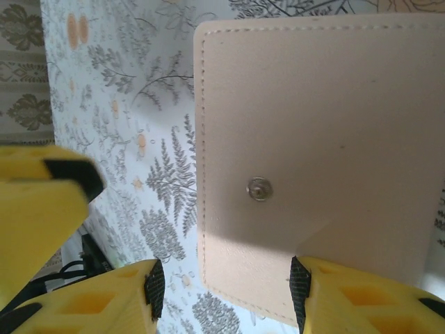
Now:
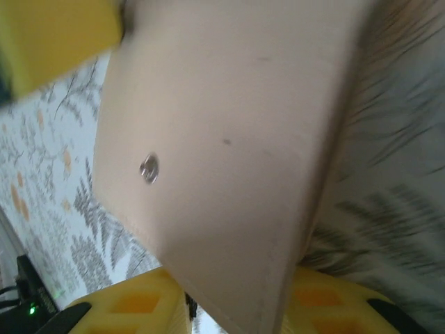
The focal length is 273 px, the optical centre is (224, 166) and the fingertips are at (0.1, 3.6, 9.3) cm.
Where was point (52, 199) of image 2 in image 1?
[122, 179]
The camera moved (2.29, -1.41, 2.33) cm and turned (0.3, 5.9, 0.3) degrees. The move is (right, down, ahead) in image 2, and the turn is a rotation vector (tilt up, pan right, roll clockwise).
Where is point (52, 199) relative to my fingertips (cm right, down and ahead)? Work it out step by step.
In image 1: (122, 179)
Lens distortion: small
With the camera's turn undone = (122, 179) rotated by (-0.3, -5.9, -0.3) degrees = (89, 182)
Parallax in x = 89 − 52 = 37 px
Pixels from centre = 89 − 224 = -135 px
Depth = (focal length × move right − pixels from centre × move ahead) / parallax = (273 × 2.29 − (-135) × 2.33) / 37 = (625.17 − (-314.55)) / 37 = 939.72 / 37 = 25.4 cm
Right of the camera ≈ -16.3 cm
Down from the camera ≈ 3.1 cm
Offset = (right, down, depth) − fingertips = (-16.3, 3.1, 25.4) − (0.1, 3.6, 9.3) = (-16.4, -0.5, 16.1) cm
Would the fingertips close on that exact spot? no
